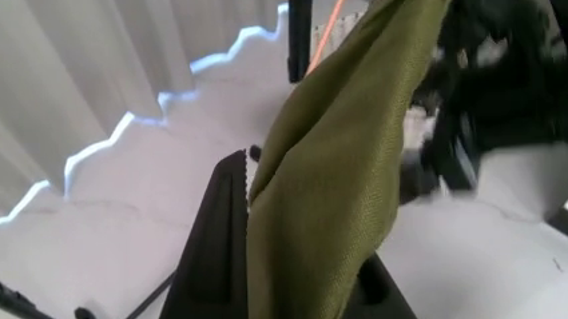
Pixel (544, 220) appears at a camera distance of 1.28 metres.
Measured in 3D, the distance from pixel (540, 290) to pixel (122, 90) is 1.34 metres.
The distance between the lens and pixel (540, 290) is 1.16 metres.
From the lens, pixel (270, 92) is about 1.60 metres away.
Taking depth into account, pixel (443, 235) and pixel (243, 20) are 1.04 metres apart.
Taking depth into account, pixel (270, 92) and pixel (239, 111) are 0.14 metres apart.
The distance from the camera to pixel (239, 111) minus the distance to pixel (443, 235) comes out to 0.28 metres.
